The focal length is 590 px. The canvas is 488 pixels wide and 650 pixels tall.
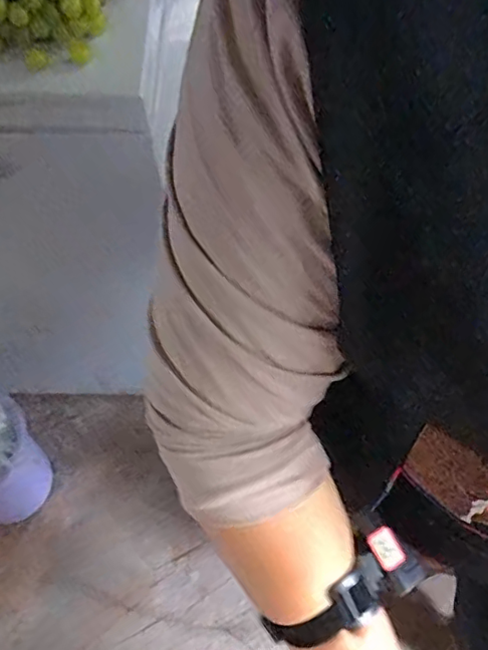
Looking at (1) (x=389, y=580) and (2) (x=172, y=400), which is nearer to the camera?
(2) (x=172, y=400)

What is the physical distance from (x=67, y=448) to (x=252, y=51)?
1240 mm

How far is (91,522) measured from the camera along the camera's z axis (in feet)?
4.035

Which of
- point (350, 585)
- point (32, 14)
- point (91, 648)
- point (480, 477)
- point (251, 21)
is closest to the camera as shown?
point (251, 21)

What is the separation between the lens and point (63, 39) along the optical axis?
29.03 inches

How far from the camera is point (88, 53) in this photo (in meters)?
0.759

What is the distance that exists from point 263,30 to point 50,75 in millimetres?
639

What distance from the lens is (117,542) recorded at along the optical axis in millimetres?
1211

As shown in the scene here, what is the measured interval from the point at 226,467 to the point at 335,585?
0.110 meters

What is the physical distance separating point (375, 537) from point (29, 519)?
104.9cm

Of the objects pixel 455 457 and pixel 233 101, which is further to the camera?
pixel 455 457

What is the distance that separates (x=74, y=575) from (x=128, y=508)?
0.575ft

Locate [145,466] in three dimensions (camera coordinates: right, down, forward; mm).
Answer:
(-220, 322, 1288)

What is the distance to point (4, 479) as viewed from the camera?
1.062 m

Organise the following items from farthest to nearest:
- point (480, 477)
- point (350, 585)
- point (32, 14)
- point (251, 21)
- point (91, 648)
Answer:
point (91, 648)
point (32, 14)
point (350, 585)
point (480, 477)
point (251, 21)

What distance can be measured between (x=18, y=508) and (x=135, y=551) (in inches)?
10.07

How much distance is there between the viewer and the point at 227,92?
0.676 ft

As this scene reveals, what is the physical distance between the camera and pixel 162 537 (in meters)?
1.221

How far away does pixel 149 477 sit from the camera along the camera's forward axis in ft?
4.195

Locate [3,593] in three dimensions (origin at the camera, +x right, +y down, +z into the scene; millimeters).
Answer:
(-507, 568, 1186)

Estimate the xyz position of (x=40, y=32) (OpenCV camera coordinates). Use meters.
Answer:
(-0.222, -0.312, 0.722)

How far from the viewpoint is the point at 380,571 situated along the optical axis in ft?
1.273

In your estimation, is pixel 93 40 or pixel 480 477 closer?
pixel 480 477
